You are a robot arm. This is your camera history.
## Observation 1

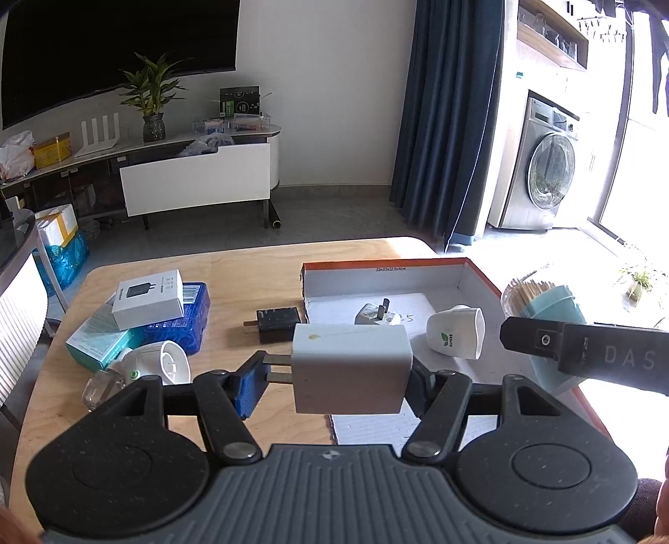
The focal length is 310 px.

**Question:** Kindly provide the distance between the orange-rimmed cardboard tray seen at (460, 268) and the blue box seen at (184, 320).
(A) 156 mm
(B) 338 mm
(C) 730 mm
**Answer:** B

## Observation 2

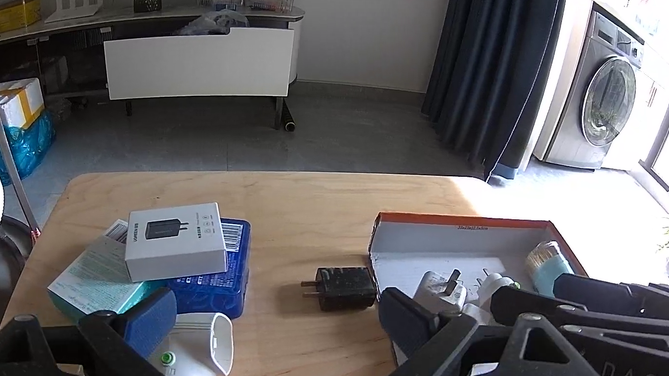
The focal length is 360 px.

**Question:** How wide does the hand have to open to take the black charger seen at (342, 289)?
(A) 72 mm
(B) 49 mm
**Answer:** B

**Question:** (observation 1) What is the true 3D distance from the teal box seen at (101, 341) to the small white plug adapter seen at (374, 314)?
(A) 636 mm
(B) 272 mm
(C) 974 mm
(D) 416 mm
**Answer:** B

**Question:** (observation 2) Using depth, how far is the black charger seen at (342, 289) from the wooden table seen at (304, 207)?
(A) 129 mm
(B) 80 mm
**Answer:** A

